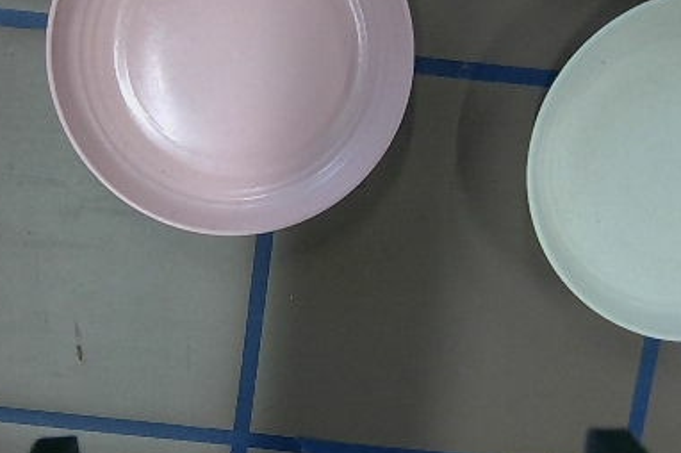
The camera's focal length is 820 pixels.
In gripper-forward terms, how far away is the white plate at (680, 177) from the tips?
0.323 meters
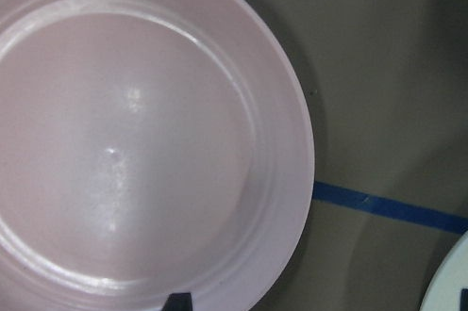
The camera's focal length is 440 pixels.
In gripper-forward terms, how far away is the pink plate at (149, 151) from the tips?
0.067 meters
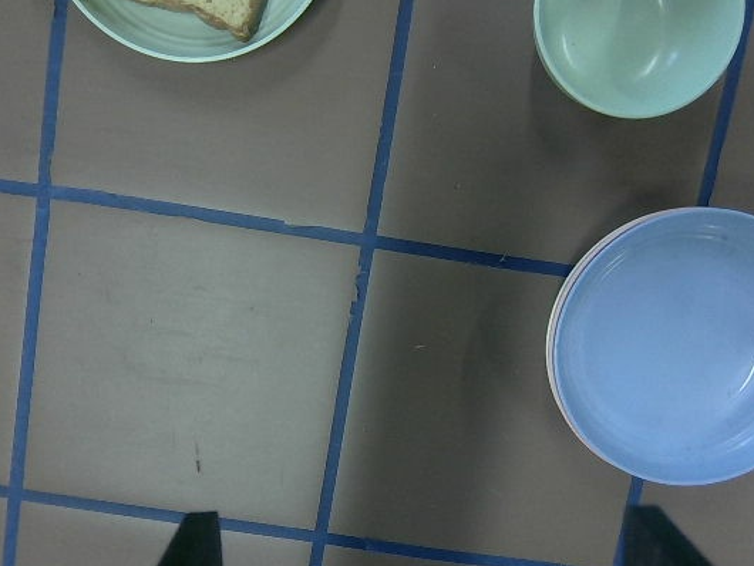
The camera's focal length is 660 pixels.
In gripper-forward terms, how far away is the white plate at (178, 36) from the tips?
0.325 meters
